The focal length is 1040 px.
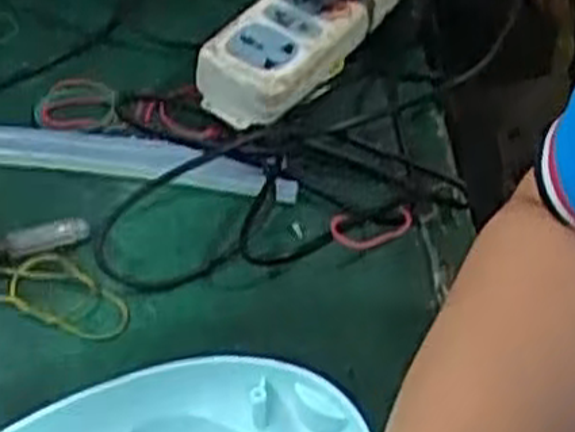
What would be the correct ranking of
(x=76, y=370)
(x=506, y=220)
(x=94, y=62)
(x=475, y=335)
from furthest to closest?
(x=94, y=62)
(x=76, y=370)
(x=506, y=220)
(x=475, y=335)

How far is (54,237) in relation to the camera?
1.639 feet

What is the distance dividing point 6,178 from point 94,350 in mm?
118

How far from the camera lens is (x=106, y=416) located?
1.221 ft

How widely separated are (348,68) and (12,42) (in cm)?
18.9

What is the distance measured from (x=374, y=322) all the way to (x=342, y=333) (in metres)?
0.016

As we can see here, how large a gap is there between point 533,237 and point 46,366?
0.225 meters

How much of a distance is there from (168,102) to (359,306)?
0.149m

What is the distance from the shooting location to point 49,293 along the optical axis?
1.596 feet

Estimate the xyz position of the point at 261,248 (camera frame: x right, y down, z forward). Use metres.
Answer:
(-0.013, 0.016, 0.514)

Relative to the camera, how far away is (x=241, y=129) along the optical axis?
1.773 ft

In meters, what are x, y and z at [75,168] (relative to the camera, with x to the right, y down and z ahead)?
(-0.109, -0.024, 0.537)

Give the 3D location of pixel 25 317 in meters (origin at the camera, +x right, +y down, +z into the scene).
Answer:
(-0.119, 0.046, 0.475)

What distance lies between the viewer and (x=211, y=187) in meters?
0.516

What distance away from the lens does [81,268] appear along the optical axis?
493 millimetres

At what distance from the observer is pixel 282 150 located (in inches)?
20.49

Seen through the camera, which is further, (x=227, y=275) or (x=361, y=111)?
(x=361, y=111)

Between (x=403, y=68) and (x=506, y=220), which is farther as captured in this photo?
(x=403, y=68)

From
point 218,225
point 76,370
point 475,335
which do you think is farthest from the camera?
point 218,225

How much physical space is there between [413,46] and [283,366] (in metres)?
0.275

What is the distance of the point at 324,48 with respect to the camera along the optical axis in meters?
0.571

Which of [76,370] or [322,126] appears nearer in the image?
[76,370]

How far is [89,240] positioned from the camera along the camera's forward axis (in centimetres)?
50.4
